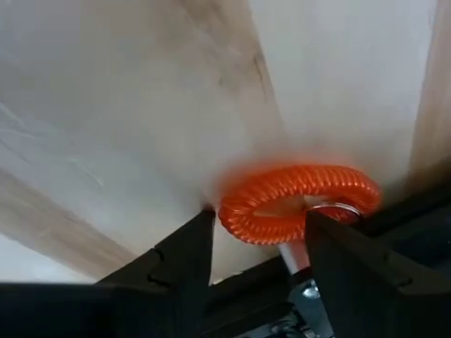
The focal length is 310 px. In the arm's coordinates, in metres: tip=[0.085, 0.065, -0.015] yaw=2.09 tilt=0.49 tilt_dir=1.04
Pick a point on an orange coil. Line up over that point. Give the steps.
Orange coil: at (337, 183)
Going straight down, the gripper lands at: (259, 222)
Gap right in the picture ~ 0.026 m
Gap up in the picture ~ 0.016 m
Picture right, in the arm's axes = (cos(yaw), sin(yaw)) = (cos(2.09), sin(2.09)) = (-0.496, 0.868)
Picture up, in the arm's axes = (-sin(yaw), cos(yaw)) = (-0.868, -0.496)
Move = gap right * picture right + gap up * picture up = 0.026 * (-0.496, 0.868) + 0.016 * (-0.868, -0.496) = (-0.027, 0.015) m
Target = tip + move = (0.085, 0.065) + (-0.027, 0.015) = (0.058, 0.080) m
Distance to move = sqrt((-0.027)**2 + 0.015**2) = 0.031 m
Lined up before moving (within 0.02 m)? 0.031 >= 0.02, so no
